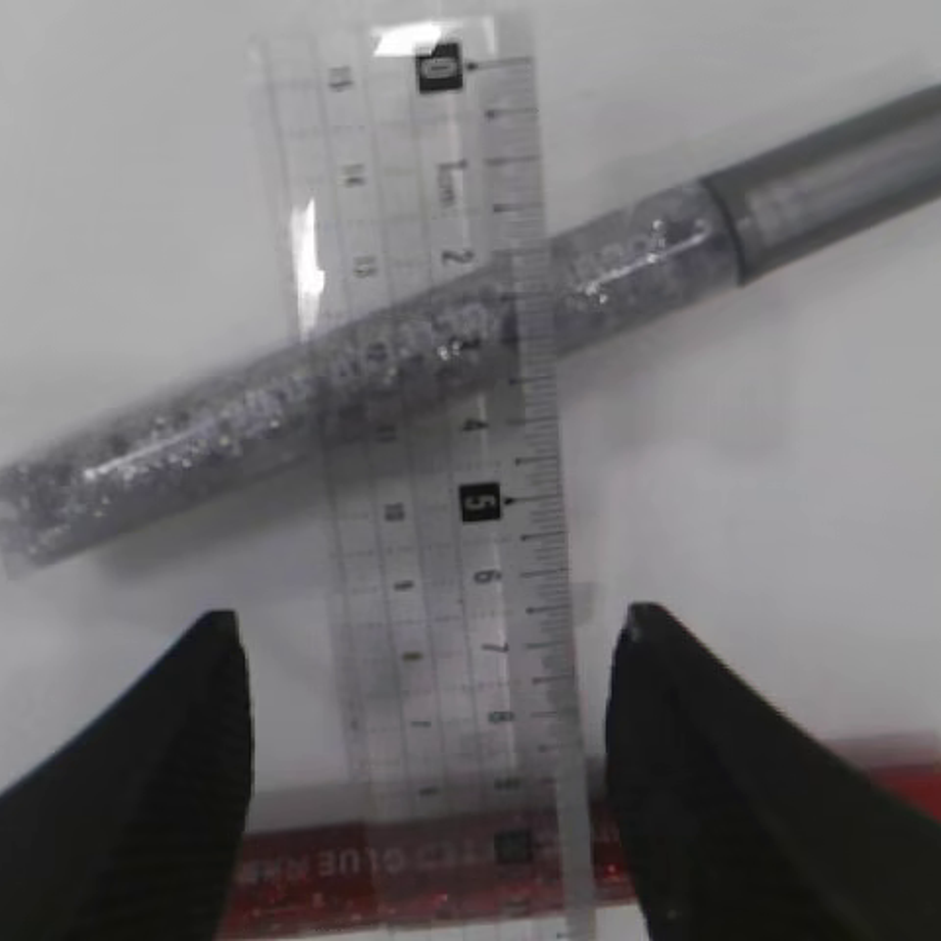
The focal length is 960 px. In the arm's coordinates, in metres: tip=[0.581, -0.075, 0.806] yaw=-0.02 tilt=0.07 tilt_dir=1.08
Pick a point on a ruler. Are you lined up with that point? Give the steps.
Ruler: pixel (406, 126)
Where the gripper would land: (426, 635)
Offset right in the picture: about -0.002 m
Offset up in the picture: about 0.061 m
Picture right, in the arm's axes = (cos(yaw), sin(yaw)) = (cos(-0.02), sin(-0.02)) = (1.000, -0.020)
Picture up, in the arm's axes = (-sin(yaw), cos(yaw)) = (0.020, 1.000)
Move = offset right * picture right + offset up * picture up = -0.002 * (1.000, -0.020) + 0.061 * (0.020, 1.000) = (-0.001, 0.061) m
Target = tip + move = (0.581, -0.075) + (-0.001, 0.061) = (0.580, -0.014) m
Length of the move = sqrt((-0.001)^2 + 0.061^2) = 0.061 m
Lined up (within 0.02 m)? 0.061 >= 0.02, so no
